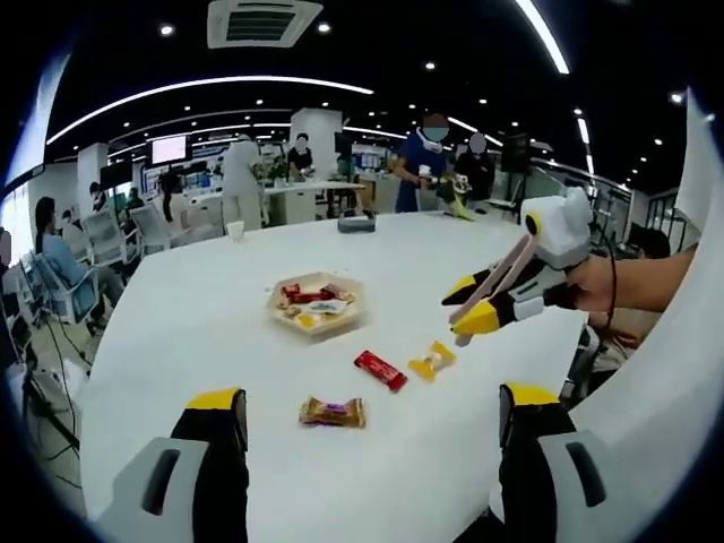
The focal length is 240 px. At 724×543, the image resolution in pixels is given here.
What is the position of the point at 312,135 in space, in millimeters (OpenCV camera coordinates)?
(-1340, -3441, 4946)

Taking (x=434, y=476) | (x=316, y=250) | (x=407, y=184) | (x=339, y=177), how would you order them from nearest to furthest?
1. (x=434, y=476)
2. (x=316, y=250)
3. (x=407, y=184)
4. (x=339, y=177)

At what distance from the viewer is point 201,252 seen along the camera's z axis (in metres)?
0.754

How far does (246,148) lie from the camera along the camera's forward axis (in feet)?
5.829

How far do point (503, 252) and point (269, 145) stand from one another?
6127mm

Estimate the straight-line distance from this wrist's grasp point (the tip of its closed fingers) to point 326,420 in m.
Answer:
0.191

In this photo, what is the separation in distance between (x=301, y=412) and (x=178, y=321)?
0.366m

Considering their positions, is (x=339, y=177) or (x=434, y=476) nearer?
(x=434, y=476)

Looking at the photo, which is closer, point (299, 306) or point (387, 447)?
point (387, 447)

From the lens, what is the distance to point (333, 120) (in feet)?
16.383

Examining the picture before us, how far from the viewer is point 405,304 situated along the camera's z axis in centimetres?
53.3

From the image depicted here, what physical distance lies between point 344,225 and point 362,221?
0.271 ft

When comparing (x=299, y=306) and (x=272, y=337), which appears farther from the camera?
(x=299, y=306)

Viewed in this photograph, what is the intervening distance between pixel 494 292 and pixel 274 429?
30.9 cm

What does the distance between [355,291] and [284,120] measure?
652.5 centimetres

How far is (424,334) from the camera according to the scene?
44.1cm

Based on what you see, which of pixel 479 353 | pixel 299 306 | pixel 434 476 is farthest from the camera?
pixel 299 306

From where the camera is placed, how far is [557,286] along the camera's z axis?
0.182 meters

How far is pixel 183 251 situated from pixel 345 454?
3.133 feet

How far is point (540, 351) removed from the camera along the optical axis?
38.4cm

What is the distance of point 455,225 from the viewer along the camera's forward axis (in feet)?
4.273

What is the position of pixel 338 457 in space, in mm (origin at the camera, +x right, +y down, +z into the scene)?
(-34, 210, 221)

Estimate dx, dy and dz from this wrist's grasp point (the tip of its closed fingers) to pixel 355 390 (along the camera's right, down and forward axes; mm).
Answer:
(-15, 111, 192)

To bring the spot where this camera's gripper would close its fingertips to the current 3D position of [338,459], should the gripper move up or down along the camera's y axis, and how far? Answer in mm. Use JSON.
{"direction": "down", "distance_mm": 160}

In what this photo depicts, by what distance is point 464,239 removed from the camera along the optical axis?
106.0cm

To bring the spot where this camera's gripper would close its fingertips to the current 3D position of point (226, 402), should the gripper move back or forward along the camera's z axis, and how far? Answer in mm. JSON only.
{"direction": "back", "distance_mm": 46}

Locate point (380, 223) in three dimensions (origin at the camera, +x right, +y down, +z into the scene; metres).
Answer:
(0.063, -0.278, 1.204)
